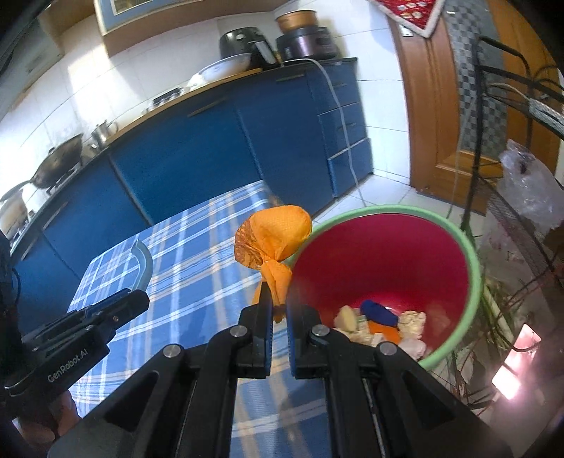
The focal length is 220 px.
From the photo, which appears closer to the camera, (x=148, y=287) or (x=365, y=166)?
(x=148, y=287)

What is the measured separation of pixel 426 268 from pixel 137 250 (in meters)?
0.386

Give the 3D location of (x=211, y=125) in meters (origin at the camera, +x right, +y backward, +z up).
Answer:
(-0.236, -0.662, 0.375)

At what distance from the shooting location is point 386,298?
39.1 cm

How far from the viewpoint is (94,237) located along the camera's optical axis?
1.803 ft

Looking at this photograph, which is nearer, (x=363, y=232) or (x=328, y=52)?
(x=363, y=232)

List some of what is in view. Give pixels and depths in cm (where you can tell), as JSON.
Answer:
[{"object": "orange bag", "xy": [273, 238], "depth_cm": 12.6}, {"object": "red bin", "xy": [472, 268]}]

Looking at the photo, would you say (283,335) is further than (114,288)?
No

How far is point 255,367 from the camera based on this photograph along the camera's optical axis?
0.210 ft

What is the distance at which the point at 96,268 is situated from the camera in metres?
0.420

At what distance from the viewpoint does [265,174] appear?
87.8 cm

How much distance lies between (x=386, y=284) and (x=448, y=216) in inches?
33.22

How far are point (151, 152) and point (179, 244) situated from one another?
429 millimetres

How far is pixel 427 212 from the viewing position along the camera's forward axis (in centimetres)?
24.6

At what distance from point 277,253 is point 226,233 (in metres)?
0.221

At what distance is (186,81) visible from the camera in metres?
0.904

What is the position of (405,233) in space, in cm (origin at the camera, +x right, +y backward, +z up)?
(19.2, -29.1, 0.0)

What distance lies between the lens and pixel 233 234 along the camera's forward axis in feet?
1.063
